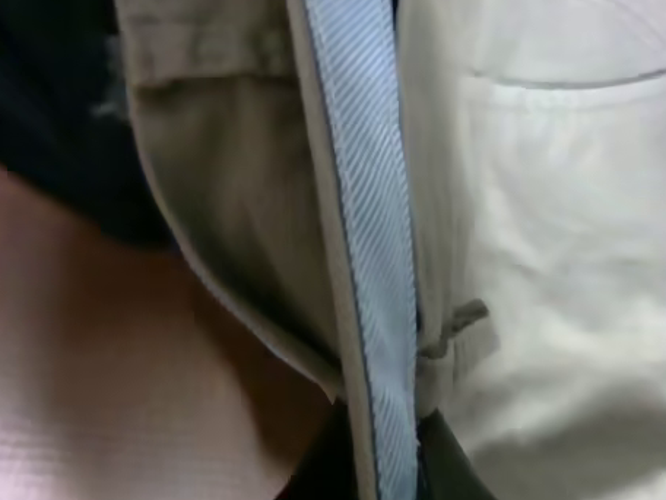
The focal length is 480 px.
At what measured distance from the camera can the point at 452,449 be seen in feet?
0.226

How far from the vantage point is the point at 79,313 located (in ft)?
0.410

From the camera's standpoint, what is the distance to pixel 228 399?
13.7cm

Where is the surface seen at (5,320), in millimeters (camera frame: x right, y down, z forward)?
(-77, 17, 120)

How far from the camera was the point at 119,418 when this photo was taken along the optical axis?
0.128 m

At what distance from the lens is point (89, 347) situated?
0.412 feet

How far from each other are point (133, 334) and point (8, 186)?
46 millimetres

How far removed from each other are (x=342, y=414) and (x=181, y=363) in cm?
6.7

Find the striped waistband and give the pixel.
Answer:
(360, 246)

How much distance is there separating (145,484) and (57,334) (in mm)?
45

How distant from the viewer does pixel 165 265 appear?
0.434 feet

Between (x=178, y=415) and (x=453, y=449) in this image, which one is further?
(x=178, y=415)

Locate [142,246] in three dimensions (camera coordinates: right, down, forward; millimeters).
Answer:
(-49, -1, 130)

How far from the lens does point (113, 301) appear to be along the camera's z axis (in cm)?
12.8

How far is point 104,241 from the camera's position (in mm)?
127

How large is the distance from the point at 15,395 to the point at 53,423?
0.42 inches

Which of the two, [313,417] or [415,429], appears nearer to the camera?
[415,429]

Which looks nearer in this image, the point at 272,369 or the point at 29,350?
the point at 29,350
